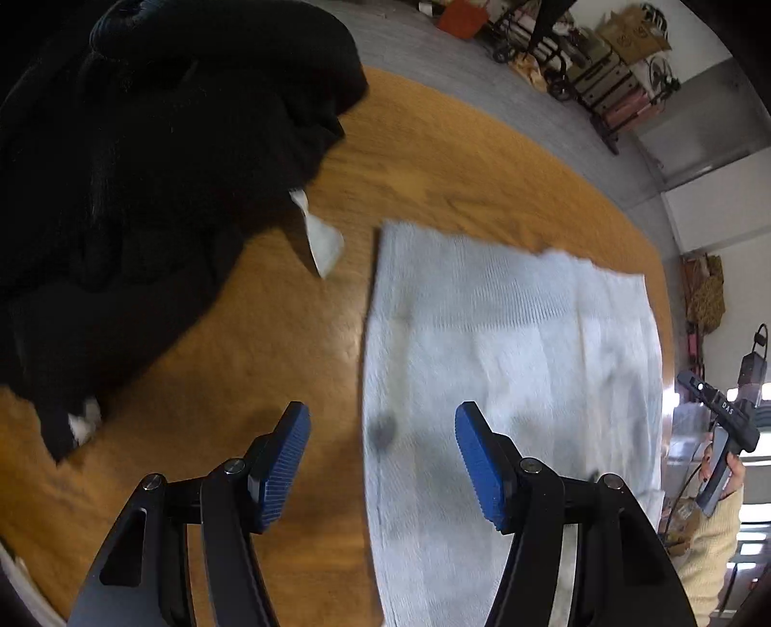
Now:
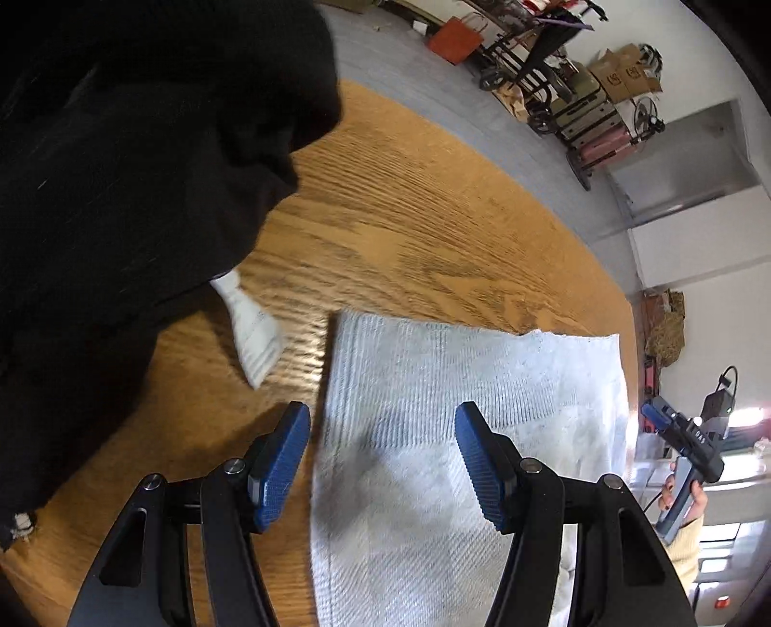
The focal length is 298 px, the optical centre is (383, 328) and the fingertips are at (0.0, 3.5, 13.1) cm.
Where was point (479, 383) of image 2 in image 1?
[500, 285]
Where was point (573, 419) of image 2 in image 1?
[596, 333]
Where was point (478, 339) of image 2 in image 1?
[498, 253]
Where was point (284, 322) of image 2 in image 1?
[341, 230]
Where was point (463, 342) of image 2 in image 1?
[484, 253]
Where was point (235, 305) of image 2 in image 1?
[306, 216]
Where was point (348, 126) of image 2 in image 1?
[375, 102]
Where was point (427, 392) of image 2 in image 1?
[457, 286]
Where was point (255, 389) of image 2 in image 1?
[321, 278]
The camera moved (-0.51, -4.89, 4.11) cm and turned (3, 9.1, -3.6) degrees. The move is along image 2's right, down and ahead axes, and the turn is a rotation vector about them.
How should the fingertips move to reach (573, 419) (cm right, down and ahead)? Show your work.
Same point in image 1: (596, 333)
Lens distortion: too large to triangulate
Depth by eye ≈ 22.4 cm
Right of the camera ≈ 17.5 cm
Down from the camera ≈ 8.4 cm
From the fingertips = (right, down, depth) - fingertips = (17.5, 8.4, 22.4) - (0.0, 3.5, 13.1) = (17.5, 4.9, 9.3) cm
Between the fingers? no
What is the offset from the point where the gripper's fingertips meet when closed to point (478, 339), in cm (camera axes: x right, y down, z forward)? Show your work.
Same point in image 1: (498, 253)
Lens distortion: too large to triangulate
Depth by eye ≈ 17.8 cm
Right of the camera ≈ 5.9 cm
Down from the camera ≈ 0.7 cm
From the fingertips = (right, down, depth) - fingertips = (5.9, 0.7, 17.8) - (0.0, 3.5, 13.1) = (5.9, -2.8, 4.7) cm
Between the fingers? no
